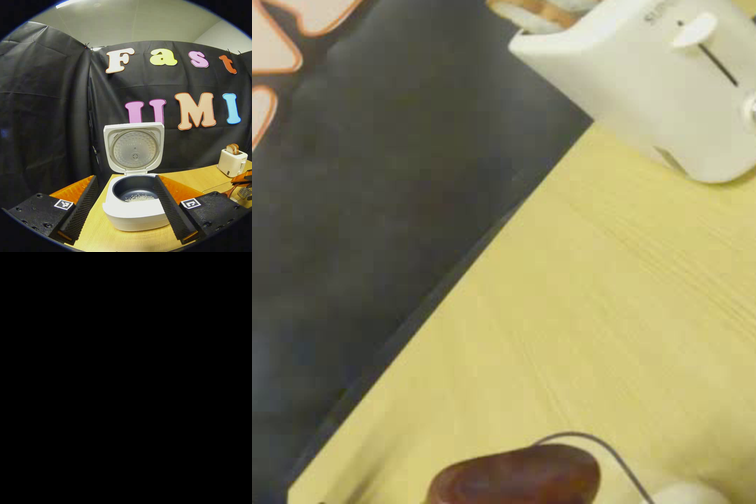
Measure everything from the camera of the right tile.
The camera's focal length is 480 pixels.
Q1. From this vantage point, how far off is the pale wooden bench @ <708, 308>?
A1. 10.8 in

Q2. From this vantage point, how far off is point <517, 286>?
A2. 18.4 in

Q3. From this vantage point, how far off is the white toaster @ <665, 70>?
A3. 9.9 in

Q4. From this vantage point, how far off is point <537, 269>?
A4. 18.0 in

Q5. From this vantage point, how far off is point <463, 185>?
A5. 25.1 in

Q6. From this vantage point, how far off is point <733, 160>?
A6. 11.5 in

